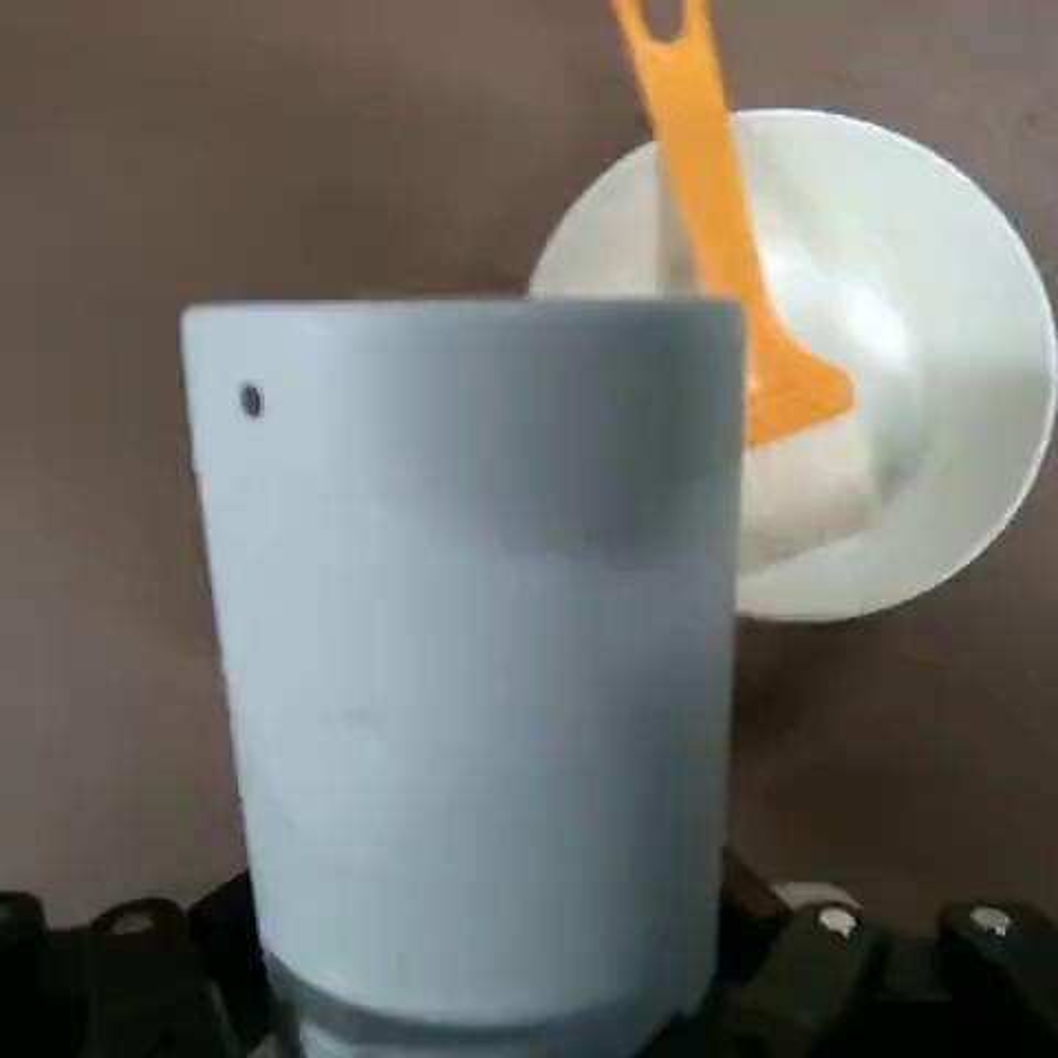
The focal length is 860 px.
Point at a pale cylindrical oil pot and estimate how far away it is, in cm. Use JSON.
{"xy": [477, 640], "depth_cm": 7.2}
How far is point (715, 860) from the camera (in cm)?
9.8
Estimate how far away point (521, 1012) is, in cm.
8.4
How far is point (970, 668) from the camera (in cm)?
22.4
